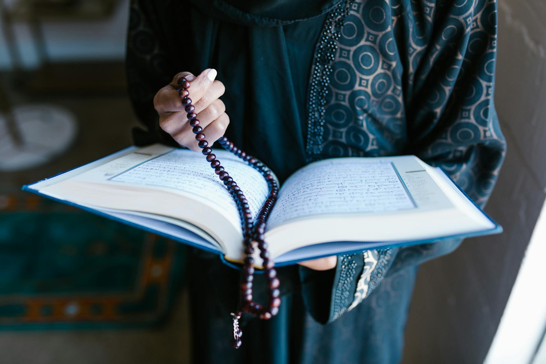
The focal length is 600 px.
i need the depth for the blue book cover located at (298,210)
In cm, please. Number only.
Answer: 43.2
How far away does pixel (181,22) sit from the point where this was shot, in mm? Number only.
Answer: 563
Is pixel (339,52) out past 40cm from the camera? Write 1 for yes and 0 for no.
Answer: 1
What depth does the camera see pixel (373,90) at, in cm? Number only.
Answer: 53.0
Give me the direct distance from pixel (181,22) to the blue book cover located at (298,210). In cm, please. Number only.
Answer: 23.8
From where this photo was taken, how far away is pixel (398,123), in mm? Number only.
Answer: 552
